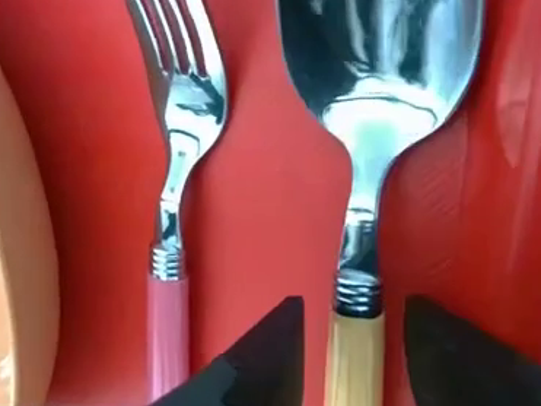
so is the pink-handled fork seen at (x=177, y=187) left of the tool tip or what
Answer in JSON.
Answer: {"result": true}
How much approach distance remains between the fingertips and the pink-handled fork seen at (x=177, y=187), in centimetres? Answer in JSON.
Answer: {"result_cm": 3.2}
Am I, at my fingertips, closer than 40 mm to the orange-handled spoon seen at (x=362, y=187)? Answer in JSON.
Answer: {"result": true}
